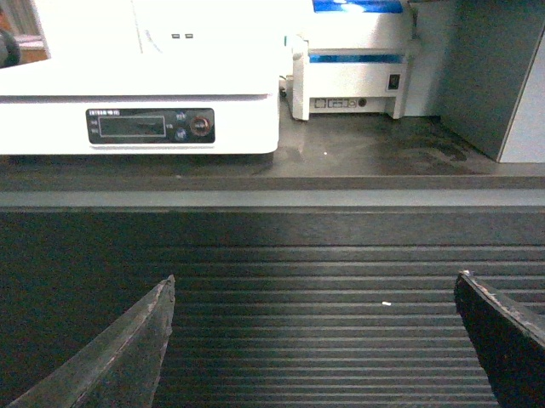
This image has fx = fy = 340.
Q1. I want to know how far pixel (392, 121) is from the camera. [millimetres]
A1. 526 millimeters

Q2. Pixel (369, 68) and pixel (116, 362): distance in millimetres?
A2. 505 millimeters

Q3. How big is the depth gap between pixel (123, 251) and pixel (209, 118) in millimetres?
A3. 53 millimeters

